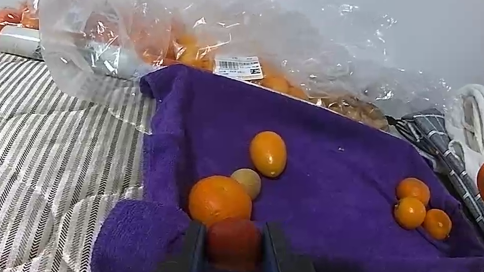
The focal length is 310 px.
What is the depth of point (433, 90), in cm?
40.6
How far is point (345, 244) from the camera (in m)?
0.231
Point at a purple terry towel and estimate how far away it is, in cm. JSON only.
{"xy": [339, 185], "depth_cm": 29.5}
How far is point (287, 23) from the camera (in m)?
0.398
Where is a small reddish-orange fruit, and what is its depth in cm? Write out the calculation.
Location: (233, 242)
Opposite edges: (233, 218), (233, 270)
Apparent size = 270 - 218 = 52 px
Physical size ≈ 2.0 cm
Distance = focal length * physical size / apparent size = 310 * 2.0 / 52 = 11.9 cm
